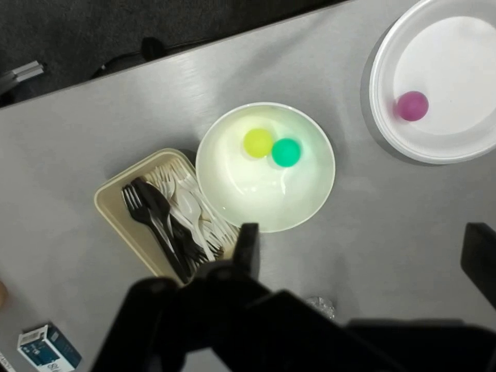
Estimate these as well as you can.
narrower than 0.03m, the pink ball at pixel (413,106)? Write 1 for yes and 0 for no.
0
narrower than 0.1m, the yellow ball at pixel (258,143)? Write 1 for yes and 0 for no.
1
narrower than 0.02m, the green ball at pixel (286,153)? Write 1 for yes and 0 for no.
0
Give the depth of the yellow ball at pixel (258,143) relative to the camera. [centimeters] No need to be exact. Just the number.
50
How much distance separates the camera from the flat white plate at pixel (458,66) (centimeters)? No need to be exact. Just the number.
50
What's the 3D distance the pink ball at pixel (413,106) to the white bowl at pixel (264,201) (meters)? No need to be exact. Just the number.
0.24
